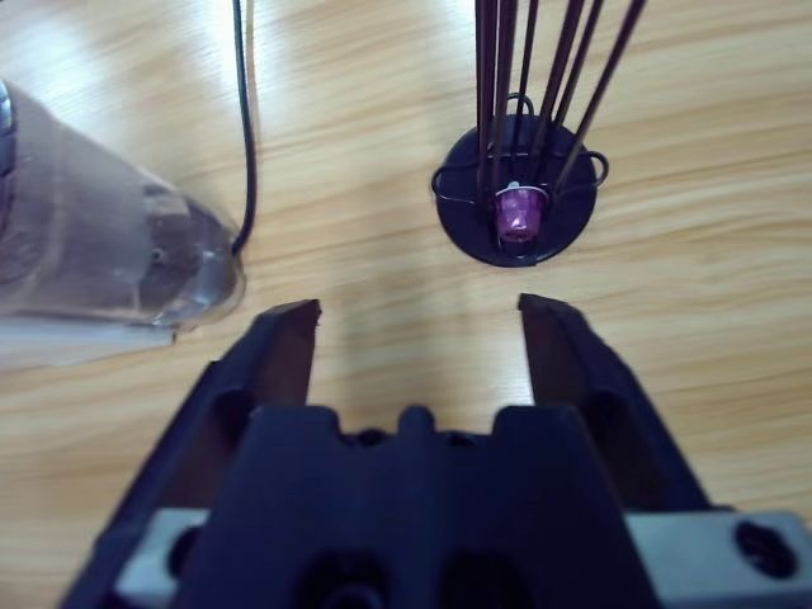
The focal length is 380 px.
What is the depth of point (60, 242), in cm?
16.6
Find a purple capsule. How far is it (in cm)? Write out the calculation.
Pixel: (520, 203)
Edge pixels: (510, 241), (524, 187)
Apparent size = √((524 − 510)² + (241 − 187)²) = 56 px
Real size ≈ 3.4 cm
Depth = focal length × real size / apparent size = 380 × 3.4 / 56 = 23.1 cm
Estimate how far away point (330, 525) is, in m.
0.045
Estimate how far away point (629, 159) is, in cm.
26.5
